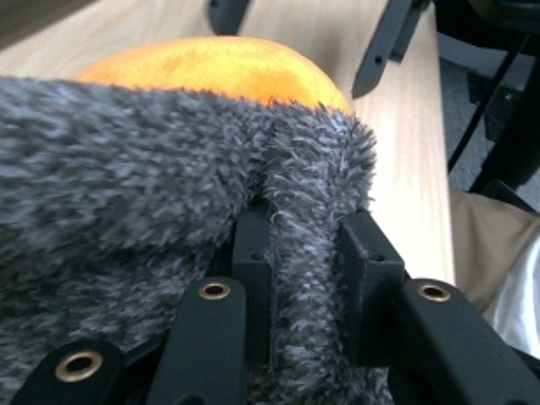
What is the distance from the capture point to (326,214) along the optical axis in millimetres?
91

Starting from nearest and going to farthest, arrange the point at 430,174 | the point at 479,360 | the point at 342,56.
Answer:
the point at 479,360
the point at 430,174
the point at 342,56

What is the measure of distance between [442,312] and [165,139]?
7.1 centimetres

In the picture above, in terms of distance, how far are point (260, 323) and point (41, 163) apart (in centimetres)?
5.1

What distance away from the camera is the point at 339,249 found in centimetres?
8.9

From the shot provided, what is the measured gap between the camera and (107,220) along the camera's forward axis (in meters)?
0.089

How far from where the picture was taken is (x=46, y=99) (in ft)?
0.233

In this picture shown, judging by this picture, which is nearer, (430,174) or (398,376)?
(398,376)

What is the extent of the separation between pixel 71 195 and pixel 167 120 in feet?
0.091

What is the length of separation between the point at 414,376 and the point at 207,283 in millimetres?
40

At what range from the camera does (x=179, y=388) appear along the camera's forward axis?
0.049 meters

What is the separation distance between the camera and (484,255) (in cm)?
33.1

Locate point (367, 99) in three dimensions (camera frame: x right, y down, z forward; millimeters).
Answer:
(70, -74, 274)

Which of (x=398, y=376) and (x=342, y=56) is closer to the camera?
(x=398, y=376)

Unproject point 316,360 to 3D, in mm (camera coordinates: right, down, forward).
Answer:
(9, 32, 77)

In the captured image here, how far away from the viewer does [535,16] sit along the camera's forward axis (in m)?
0.283

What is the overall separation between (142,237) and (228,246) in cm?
2.1

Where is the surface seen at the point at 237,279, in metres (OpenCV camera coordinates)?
(-0.006, 0.015, 0.075)

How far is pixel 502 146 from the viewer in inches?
18.49

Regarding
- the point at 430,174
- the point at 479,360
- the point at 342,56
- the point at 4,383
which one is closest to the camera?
the point at 479,360

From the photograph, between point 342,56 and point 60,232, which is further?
point 342,56

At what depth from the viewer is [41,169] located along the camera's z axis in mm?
68

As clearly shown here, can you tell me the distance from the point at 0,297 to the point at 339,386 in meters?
0.071
